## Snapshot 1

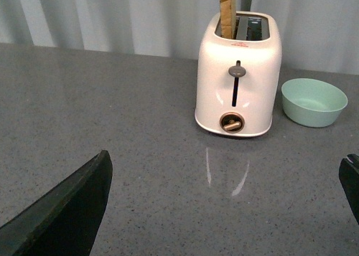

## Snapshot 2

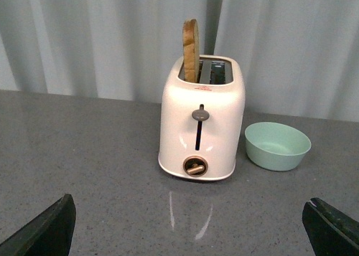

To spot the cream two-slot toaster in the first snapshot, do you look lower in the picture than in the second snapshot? No.
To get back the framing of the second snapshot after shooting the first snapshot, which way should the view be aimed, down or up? Up.
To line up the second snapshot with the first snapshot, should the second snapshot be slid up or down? Up.
